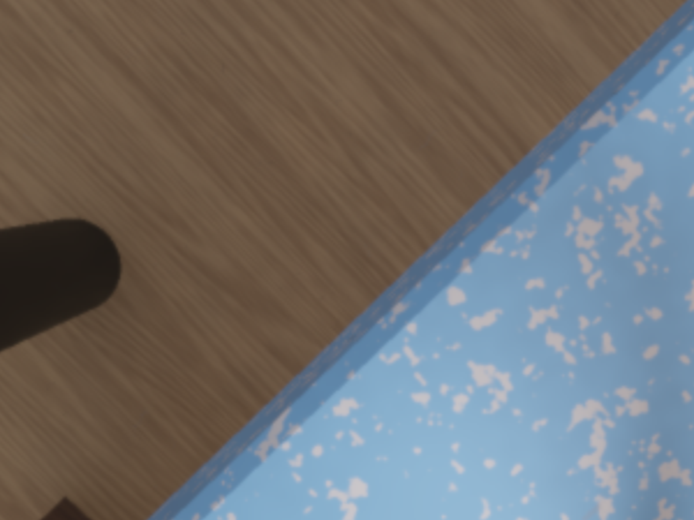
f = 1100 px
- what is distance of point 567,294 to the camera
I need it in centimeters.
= 10.7
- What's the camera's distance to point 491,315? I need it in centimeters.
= 10.8
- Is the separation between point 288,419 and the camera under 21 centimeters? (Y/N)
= Y
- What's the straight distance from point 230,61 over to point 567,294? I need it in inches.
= 38.2
